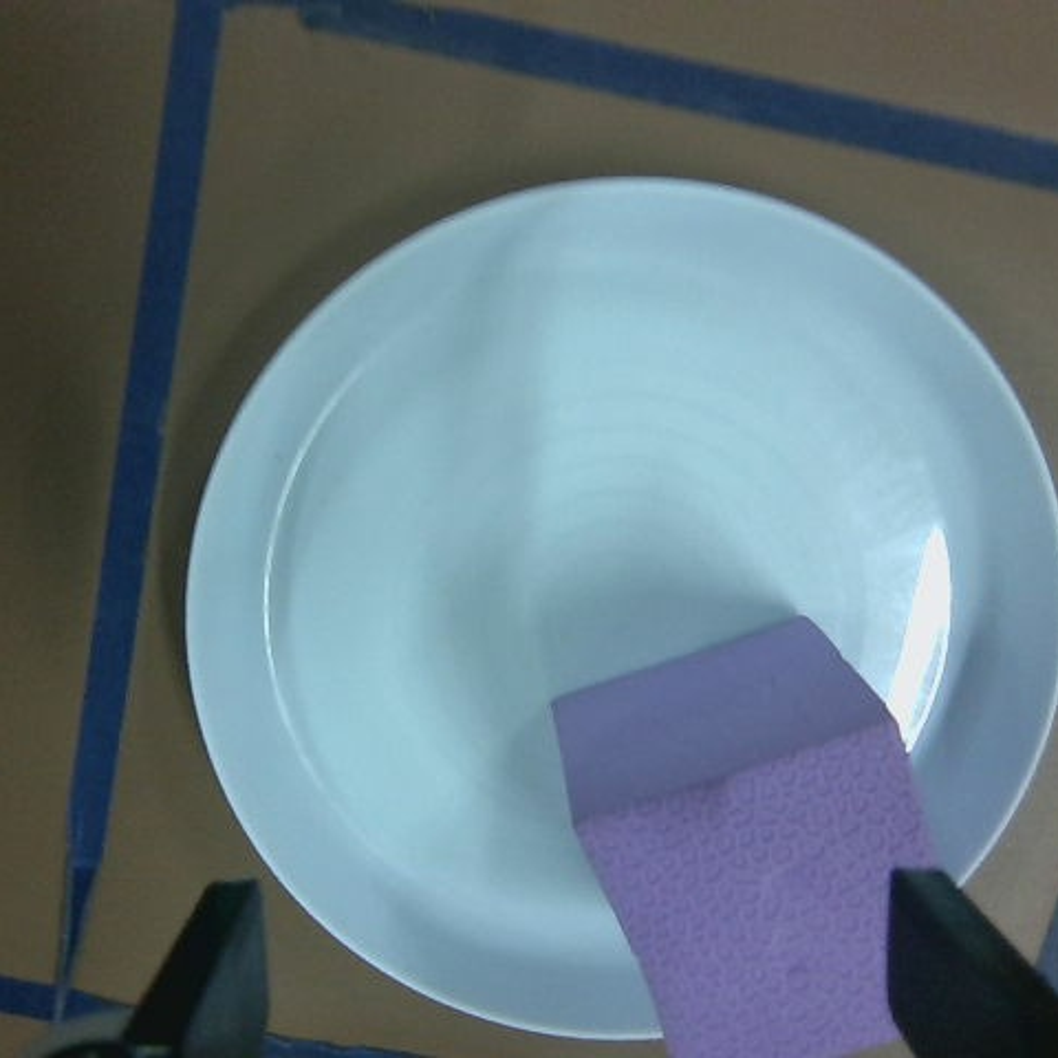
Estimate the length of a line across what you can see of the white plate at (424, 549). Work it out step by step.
True size ~ 19.3 cm
Opposite edges: (228, 795), (1011, 390)
Size in pixels = sqrt((1011 - 228)**2 + (795 - 390)**2) = 882 px
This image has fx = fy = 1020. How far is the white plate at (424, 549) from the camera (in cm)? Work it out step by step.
Distance = focal length * true size / size in pixels = 1020 * 19.3 / 882 = 22.3 cm
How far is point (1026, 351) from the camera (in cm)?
22.6
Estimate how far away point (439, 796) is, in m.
0.242
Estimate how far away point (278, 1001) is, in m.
0.255
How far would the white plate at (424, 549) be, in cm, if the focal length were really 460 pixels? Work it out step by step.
Distance = focal length * true size / size in pixels = 460 * 19.3 / 882 = 10.1 cm
